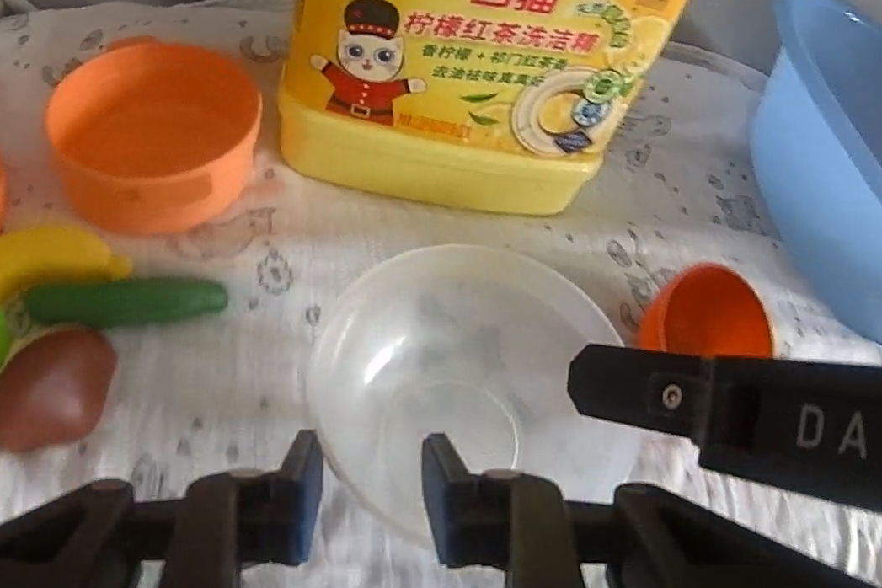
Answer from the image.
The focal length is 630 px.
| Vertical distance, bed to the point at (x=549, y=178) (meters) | 0.024 |
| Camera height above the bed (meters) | 0.204 |
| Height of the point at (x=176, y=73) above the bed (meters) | 0.018 |
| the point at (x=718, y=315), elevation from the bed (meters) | 0.026 |
